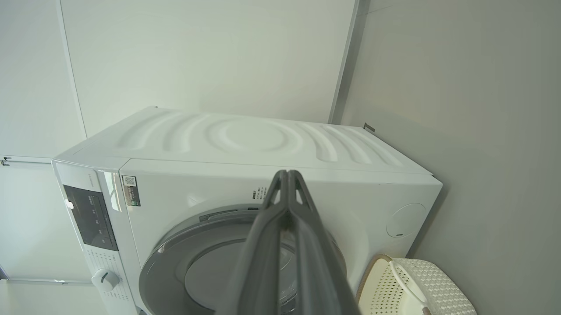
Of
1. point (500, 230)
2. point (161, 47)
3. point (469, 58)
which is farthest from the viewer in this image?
point (161, 47)

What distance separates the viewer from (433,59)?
562 mm

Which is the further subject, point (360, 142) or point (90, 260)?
point (360, 142)

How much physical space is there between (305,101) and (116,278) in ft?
3.07

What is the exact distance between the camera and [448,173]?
49.6cm

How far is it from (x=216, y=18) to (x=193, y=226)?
32.41 inches

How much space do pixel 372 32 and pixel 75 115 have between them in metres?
1.31

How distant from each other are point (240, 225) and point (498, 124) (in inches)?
21.37

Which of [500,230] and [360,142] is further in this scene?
[360,142]

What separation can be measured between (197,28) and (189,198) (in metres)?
0.76

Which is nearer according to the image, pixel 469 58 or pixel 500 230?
pixel 500 230

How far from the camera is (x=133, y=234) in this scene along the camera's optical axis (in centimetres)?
43.4

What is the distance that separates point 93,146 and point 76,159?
0.208 ft

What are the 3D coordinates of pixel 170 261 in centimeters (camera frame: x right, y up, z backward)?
(-23.8, -18.8, -45.7)

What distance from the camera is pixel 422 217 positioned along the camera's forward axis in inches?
20.19

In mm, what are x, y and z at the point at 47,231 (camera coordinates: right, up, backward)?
(-1184, -288, -1024)

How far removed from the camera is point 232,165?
17.32 inches

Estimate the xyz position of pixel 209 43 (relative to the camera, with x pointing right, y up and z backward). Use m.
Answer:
(-0.288, 0.533, -0.850)

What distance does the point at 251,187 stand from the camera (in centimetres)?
41.2

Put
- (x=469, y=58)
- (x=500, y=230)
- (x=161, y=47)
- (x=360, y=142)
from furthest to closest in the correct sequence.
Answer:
(x=161, y=47) > (x=360, y=142) > (x=469, y=58) > (x=500, y=230)

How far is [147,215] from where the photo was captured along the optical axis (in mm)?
414

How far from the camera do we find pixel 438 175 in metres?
0.52

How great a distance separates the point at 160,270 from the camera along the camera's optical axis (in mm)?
454
